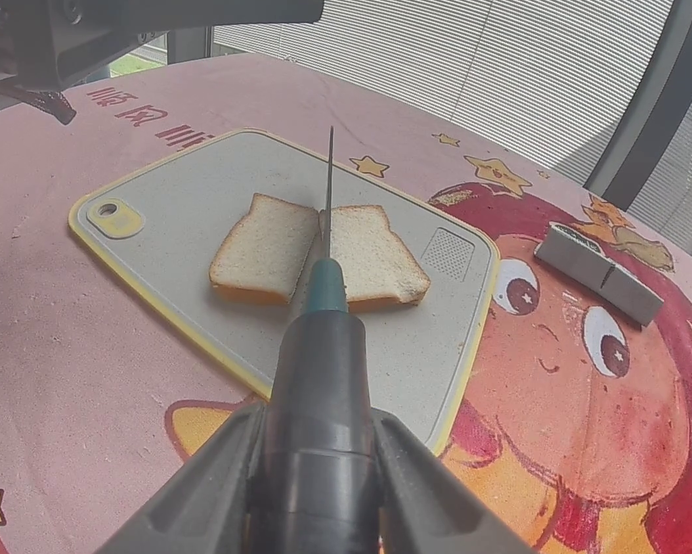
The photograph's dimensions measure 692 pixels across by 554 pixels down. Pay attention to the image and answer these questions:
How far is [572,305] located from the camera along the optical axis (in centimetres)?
23.8

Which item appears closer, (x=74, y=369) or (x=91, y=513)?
(x=91, y=513)

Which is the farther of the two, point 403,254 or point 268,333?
point 403,254

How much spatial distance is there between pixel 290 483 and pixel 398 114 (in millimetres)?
459

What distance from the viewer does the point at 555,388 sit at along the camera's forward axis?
0.183 m

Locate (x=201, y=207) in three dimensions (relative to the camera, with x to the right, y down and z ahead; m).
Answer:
(-0.096, -0.045, 0.213)

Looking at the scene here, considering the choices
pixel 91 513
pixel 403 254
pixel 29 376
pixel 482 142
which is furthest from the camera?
pixel 482 142

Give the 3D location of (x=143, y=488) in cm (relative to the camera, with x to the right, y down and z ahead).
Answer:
(-7.4, 8.2, 10.7)

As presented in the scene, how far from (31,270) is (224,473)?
7.17 inches

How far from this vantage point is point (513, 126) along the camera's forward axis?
0.791m

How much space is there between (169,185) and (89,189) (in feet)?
0.205

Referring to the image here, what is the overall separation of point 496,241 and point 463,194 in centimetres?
6.5

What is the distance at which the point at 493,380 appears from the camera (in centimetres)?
17.9

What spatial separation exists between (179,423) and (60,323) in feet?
0.269

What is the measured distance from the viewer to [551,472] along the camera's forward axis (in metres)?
0.147

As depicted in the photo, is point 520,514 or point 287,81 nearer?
point 520,514

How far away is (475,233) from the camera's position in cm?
26.4

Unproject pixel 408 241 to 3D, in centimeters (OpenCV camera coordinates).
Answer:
(4.4, -2.4, 23.9)

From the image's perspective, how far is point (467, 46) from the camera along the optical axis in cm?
72.9

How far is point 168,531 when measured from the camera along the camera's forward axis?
0.154 ft

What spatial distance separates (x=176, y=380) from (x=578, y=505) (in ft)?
0.656

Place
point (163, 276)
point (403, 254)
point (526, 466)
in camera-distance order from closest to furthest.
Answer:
1. point (526, 466)
2. point (163, 276)
3. point (403, 254)

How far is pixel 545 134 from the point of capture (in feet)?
2.485
